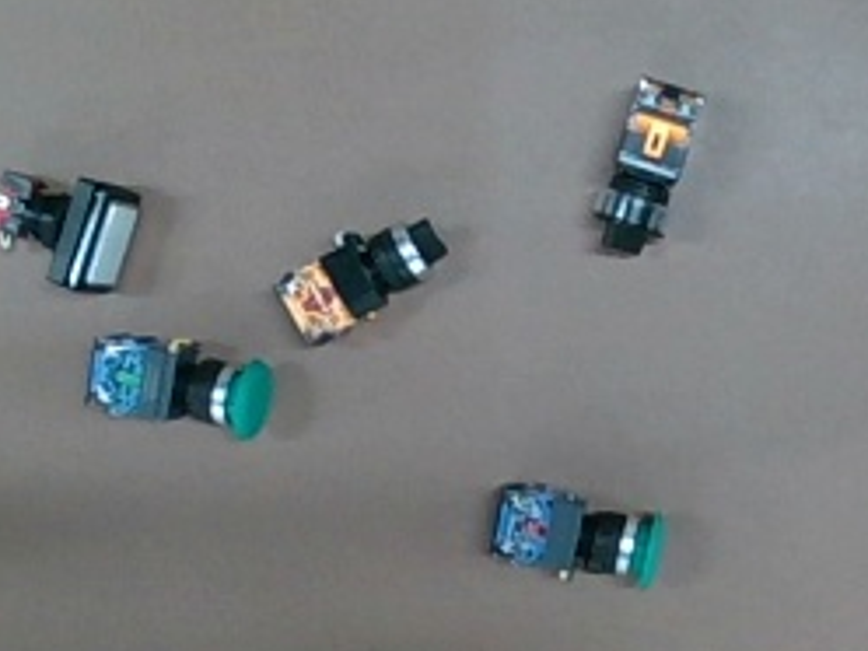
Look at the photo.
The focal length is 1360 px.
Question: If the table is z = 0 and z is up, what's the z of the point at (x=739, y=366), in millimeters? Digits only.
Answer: 0

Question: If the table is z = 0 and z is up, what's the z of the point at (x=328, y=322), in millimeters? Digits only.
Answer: 25

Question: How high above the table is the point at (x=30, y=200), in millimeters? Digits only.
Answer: 17

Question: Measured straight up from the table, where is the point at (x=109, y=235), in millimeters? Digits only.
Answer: 23

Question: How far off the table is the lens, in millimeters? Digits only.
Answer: 649

